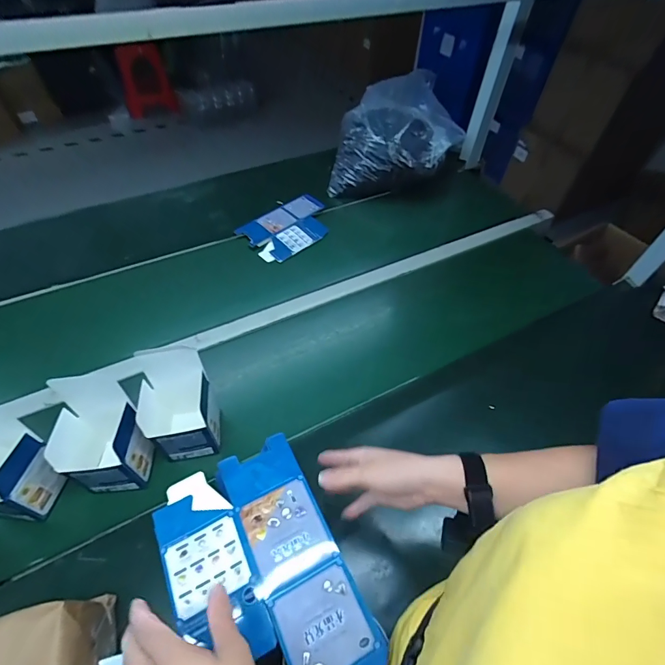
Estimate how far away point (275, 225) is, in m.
0.94
